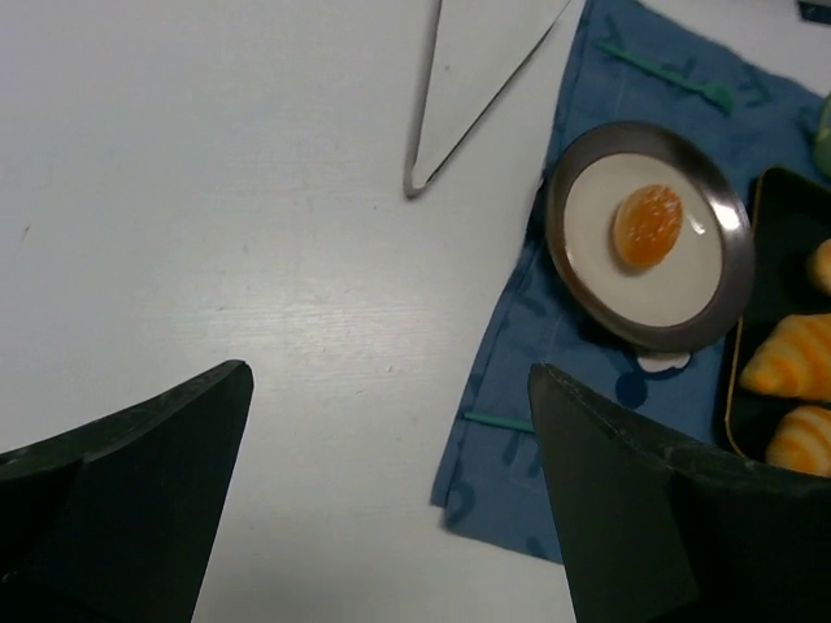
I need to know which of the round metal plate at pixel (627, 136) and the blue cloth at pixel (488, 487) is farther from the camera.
the round metal plate
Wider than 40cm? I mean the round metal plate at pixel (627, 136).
no
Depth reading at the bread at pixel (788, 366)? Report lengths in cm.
45.8cm
